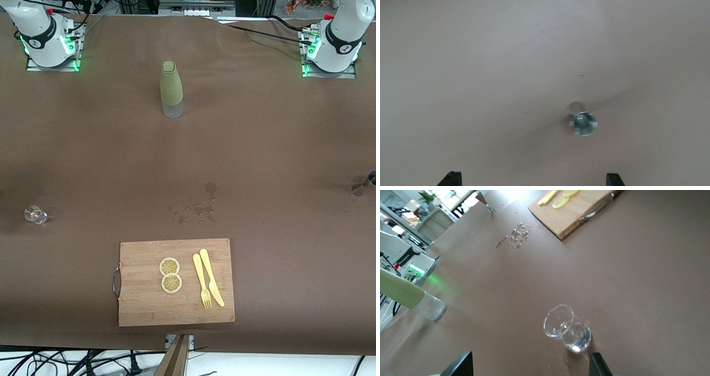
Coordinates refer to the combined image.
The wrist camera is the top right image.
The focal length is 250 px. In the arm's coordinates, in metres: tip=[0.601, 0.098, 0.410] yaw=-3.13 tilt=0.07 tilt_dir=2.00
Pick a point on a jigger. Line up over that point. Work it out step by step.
Jigger: at (583, 121)
Spot straight below the gripper: (541, 83)
Error right in the picture: about 0.085 m
Error up in the picture: about -0.067 m
Picture right, in the arm's axes = (cos(yaw), sin(yaw)) = (cos(-3.13), sin(-3.13)) = (-1.000, -0.012)
Picture up, in the arm's axes = (-sin(yaw), cos(yaw)) = (0.012, -1.000)
Move = error right * picture right + error up * picture up = 0.085 * (-1.000, -0.012) + (-0.067) * (0.012, -1.000) = (-0.086, 0.066) m
Goal = tip + move = (0.601, 0.098) + (-0.086, 0.066) = (0.515, 0.164) m
Distance to move = sqrt((-0.086)^2 + 0.066^2) = 0.108 m
Already lined up (within 0.02 m)? 0.108 >= 0.02, so no
